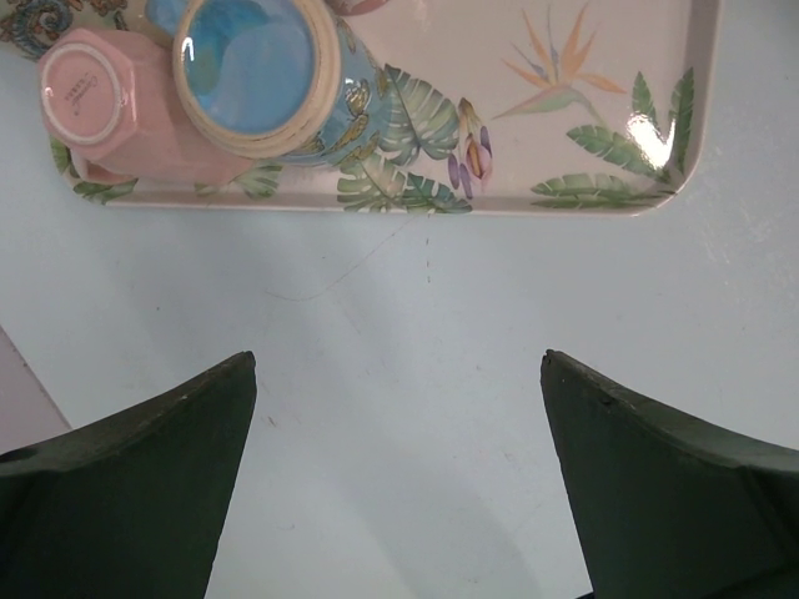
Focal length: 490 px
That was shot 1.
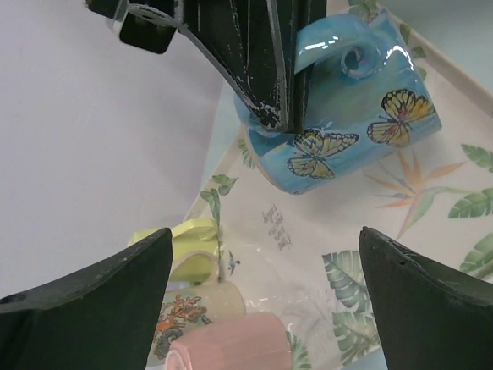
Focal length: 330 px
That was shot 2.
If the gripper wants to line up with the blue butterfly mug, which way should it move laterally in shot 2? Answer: right
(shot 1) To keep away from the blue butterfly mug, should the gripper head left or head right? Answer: right
